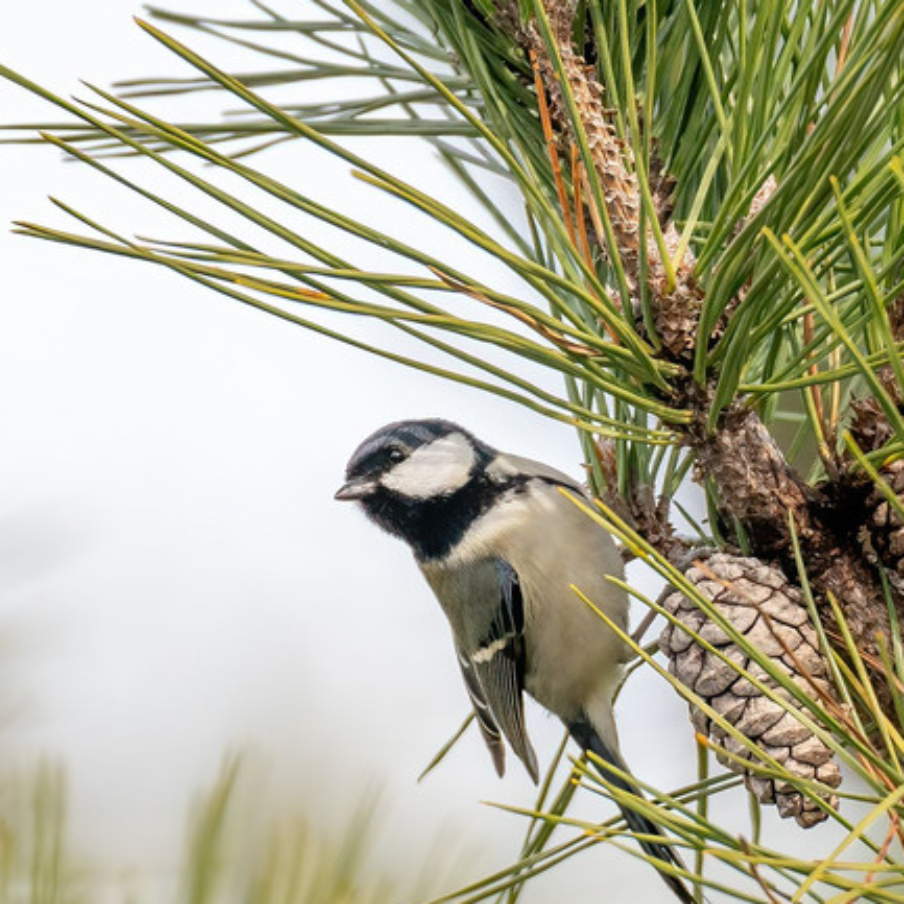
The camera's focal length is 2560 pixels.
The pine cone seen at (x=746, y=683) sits 53.5 centimeters from the camera.
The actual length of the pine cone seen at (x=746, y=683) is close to 5.9 centimeters.
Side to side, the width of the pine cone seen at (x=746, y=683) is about 2.9 centimeters.
